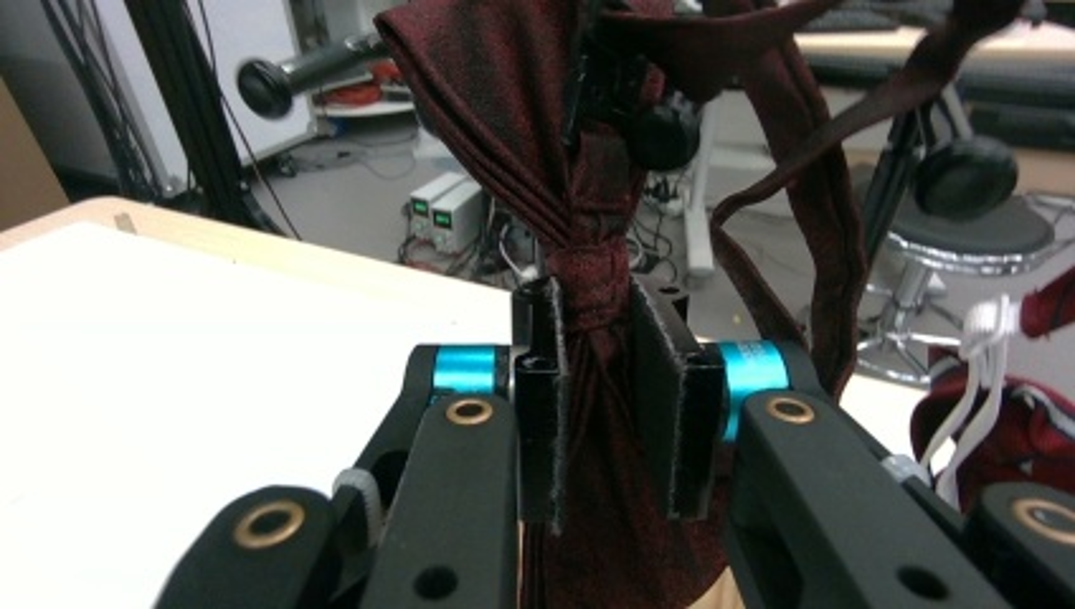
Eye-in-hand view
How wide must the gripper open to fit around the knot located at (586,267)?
1.2 centimetres
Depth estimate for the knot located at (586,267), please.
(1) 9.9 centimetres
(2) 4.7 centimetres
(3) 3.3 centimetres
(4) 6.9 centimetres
1
